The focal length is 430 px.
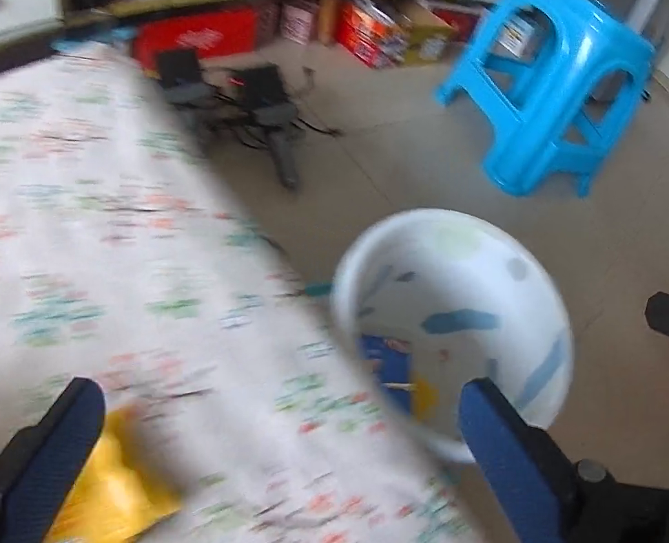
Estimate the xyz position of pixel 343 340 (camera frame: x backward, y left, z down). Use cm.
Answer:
(-24.2, -0.5, 3.9)

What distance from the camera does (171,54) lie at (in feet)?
2.101

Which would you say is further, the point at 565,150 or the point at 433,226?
the point at 565,150

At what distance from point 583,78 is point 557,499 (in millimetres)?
871

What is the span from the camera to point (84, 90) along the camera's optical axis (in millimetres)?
283

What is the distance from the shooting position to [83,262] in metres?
0.212

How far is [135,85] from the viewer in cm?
30.4

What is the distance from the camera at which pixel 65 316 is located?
19.4 centimetres

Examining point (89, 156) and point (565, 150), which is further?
point (565, 150)

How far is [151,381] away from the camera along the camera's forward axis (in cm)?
19.1

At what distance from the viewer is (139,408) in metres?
0.182

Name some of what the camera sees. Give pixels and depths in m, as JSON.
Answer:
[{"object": "yellow packet", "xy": [103, 513], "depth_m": 0.141}]

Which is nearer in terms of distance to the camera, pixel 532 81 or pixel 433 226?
pixel 433 226

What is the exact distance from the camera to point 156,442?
6.91 inches

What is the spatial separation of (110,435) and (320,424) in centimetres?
10.2

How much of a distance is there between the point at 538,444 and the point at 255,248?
0.202m

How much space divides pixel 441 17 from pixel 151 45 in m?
0.888

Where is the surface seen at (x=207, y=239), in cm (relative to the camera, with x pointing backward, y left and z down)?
(-24.2, 7.5, -1.9)
